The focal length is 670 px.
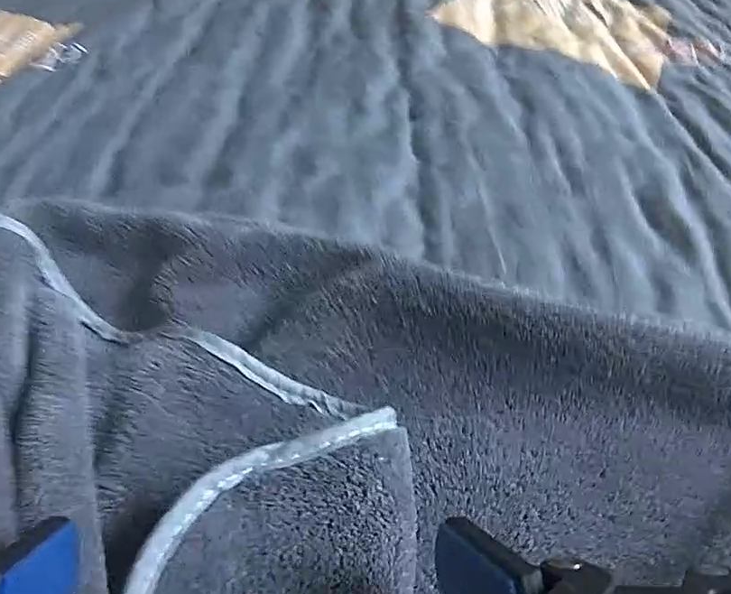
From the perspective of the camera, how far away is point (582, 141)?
356 mm

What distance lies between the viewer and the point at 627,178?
1.079 ft

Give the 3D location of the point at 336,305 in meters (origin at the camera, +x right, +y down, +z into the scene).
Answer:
(-0.010, 0.003, 0.222)

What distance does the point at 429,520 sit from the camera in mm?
169

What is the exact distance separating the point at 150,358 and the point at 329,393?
0.061m

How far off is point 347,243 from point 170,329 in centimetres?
7.1

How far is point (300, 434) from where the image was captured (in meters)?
0.183

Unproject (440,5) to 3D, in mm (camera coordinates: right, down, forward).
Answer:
(68, -241, 520)

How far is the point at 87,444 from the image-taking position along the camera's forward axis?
182 mm

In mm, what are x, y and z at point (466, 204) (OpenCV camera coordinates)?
(47, -43, 309)

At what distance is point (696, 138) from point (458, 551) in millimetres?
340

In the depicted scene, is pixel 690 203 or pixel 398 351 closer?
pixel 398 351

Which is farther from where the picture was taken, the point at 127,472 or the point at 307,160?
the point at 307,160

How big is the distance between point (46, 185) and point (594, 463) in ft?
0.999

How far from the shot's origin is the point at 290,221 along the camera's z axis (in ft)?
0.978

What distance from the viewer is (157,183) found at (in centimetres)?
33.0

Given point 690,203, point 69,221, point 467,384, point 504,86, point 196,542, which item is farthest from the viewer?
point 504,86

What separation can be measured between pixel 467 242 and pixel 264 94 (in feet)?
0.612

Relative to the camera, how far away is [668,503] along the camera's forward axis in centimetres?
17.6

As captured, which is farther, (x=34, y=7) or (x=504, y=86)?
(x=34, y=7)

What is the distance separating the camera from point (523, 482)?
179 mm

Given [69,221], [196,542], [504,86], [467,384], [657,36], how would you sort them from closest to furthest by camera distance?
[196,542]
[467,384]
[69,221]
[504,86]
[657,36]

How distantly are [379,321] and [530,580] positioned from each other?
12.8 centimetres
